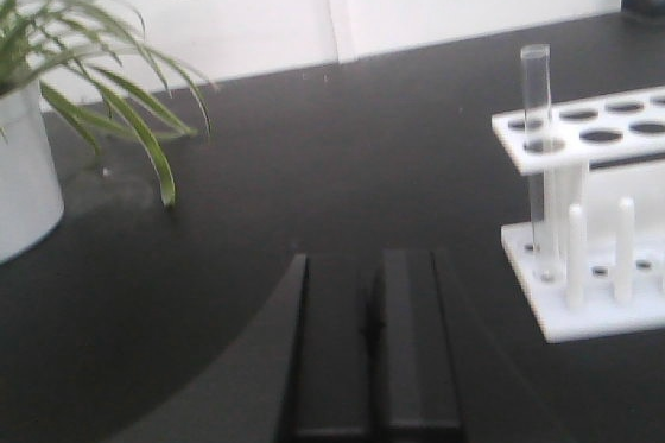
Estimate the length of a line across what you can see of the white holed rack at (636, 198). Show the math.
True span: about 14.4 cm
Endpoints: (621, 93), (655, 327)
Span in pixels = sqrt((655 - 621)^2 + (327 - 93)^2) = 236 px
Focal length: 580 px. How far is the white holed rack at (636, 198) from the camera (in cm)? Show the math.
Distance = focal length * true span / span in pixels = 580 * 14.4 / 236 = 35.4 cm
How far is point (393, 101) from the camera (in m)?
0.70
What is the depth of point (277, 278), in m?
0.42
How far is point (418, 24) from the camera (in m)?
0.89
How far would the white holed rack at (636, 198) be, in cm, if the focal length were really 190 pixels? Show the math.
Distance = focal length * true span / span in pixels = 190 * 14.4 / 236 = 11.6 cm
